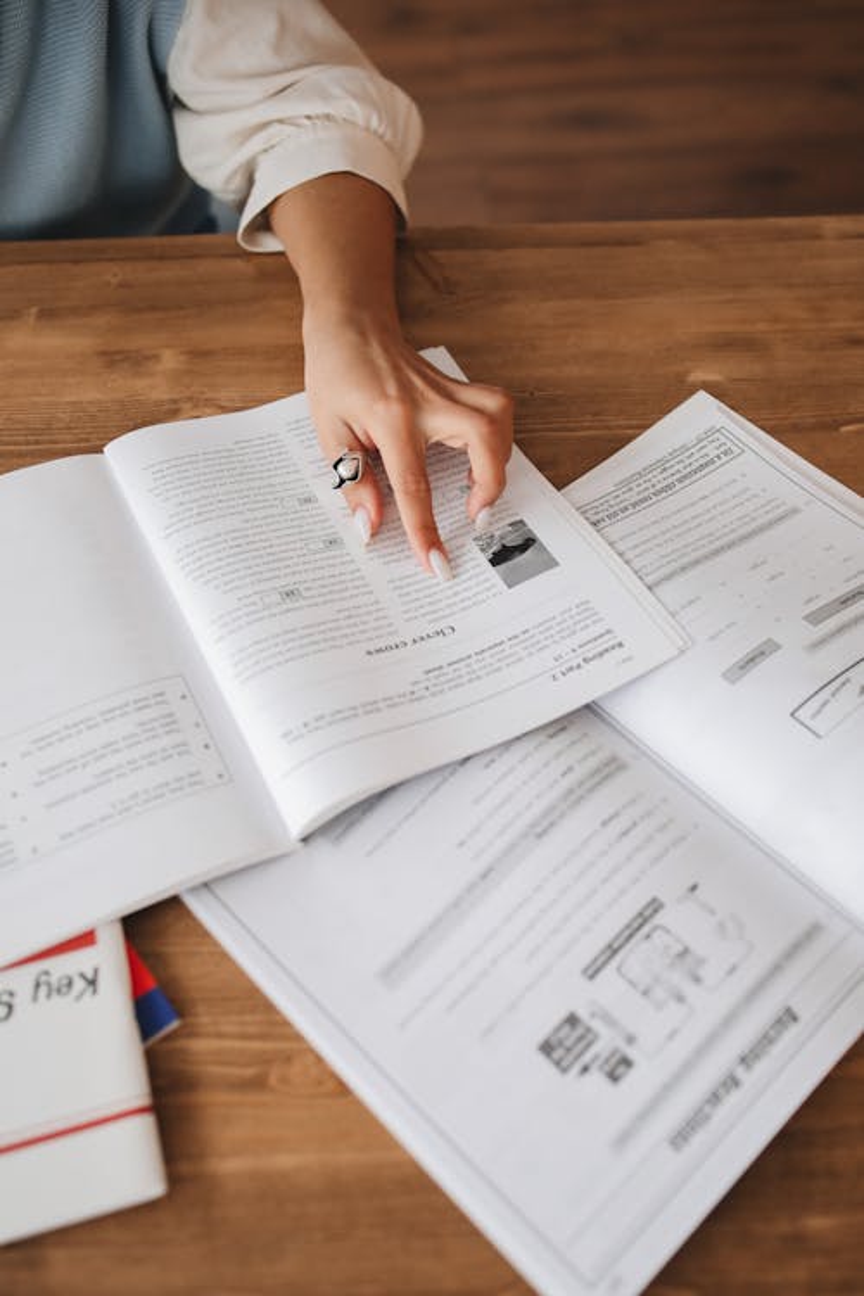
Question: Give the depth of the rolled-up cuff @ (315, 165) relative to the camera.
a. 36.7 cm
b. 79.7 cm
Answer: b. 79.7 cm

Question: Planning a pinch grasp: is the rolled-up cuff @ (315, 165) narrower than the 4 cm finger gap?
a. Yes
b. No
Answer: b. No

